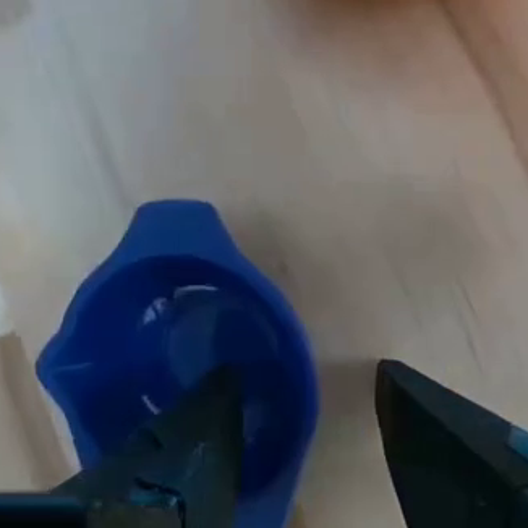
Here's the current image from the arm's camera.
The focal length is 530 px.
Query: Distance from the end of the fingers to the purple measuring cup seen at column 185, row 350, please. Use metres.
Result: 0.030 m.
